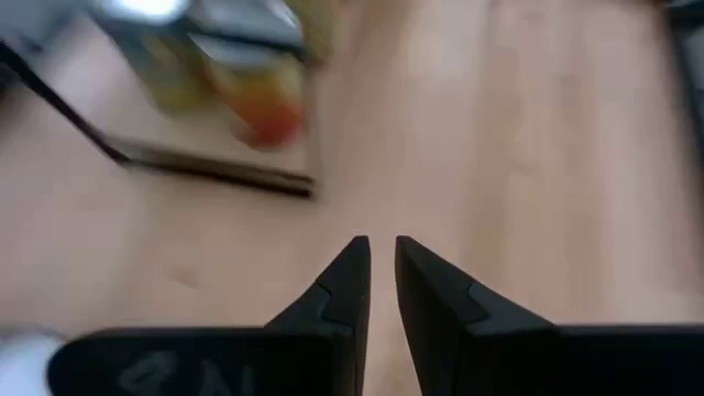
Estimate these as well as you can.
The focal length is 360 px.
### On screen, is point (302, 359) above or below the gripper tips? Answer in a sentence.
In the photo, point (302, 359) is below the gripper tips.

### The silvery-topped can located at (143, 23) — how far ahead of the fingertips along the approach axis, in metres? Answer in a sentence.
Along where the gripper points, the separation between its tips and the silvery-topped can located at (143, 23) is 0.163 m.

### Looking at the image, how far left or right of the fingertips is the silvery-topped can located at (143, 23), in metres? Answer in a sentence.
The side offset from the fingertips to the silvery-topped can located at (143, 23) works out to 0.150 m to the left.

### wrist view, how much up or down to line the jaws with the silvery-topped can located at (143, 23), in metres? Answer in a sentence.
In the end effector frame, the vertical misalignment between the approach axis and the silvery-topped can located at (143, 23) is 0.081 m up.

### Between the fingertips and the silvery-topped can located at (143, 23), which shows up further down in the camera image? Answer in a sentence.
In the camera image, the fingertips appear further down.

